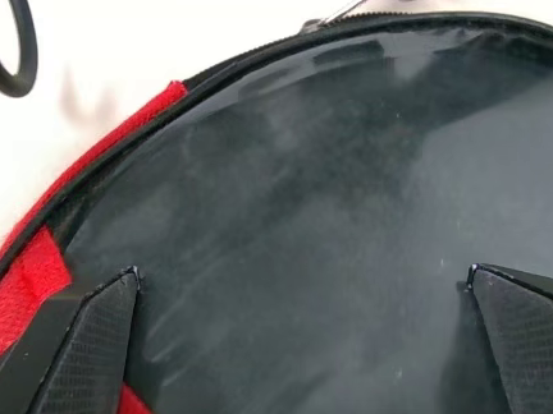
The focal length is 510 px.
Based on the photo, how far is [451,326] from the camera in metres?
0.103

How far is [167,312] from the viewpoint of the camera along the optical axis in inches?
3.82

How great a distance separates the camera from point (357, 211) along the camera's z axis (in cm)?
11.4

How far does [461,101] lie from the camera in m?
0.132

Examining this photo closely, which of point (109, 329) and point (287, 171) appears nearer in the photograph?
point (109, 329)

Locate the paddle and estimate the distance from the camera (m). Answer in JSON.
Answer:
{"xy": [362, 280], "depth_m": 0.106}

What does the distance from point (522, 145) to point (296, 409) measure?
0.283 ft

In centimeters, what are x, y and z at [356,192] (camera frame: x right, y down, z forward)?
(1.8, -0.3, 11.6)

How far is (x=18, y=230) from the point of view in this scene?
0.103m

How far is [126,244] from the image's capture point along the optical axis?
0.103 m

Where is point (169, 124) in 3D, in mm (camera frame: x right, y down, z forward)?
(-25, -19, 118)

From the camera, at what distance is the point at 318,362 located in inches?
3.76

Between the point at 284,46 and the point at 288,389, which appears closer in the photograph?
the point at 288,389

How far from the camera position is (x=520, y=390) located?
8.4 cm

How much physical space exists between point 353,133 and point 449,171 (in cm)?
2.4

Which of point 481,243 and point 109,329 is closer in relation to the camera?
point 109,329

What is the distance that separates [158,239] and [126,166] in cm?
1.9
